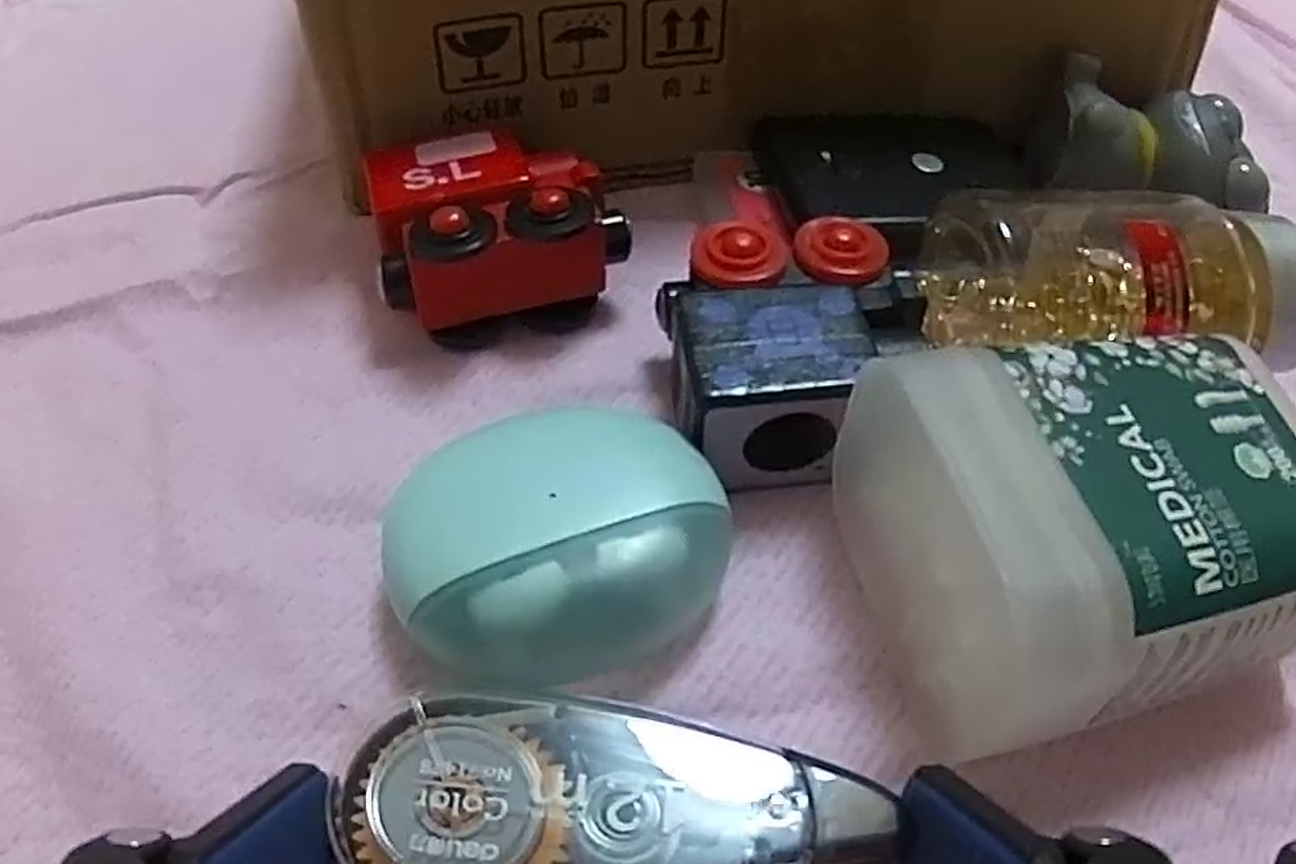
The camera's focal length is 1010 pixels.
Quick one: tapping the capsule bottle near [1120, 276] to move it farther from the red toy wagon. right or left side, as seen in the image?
Left.
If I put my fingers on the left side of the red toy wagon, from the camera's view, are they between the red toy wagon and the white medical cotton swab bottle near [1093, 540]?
No.
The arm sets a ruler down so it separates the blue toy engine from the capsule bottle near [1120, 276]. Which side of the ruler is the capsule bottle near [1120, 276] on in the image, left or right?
Right.
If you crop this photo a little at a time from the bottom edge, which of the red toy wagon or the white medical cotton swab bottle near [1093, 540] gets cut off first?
The white medical cotton swab bottle.
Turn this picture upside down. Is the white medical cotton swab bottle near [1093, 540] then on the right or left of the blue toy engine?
Left.
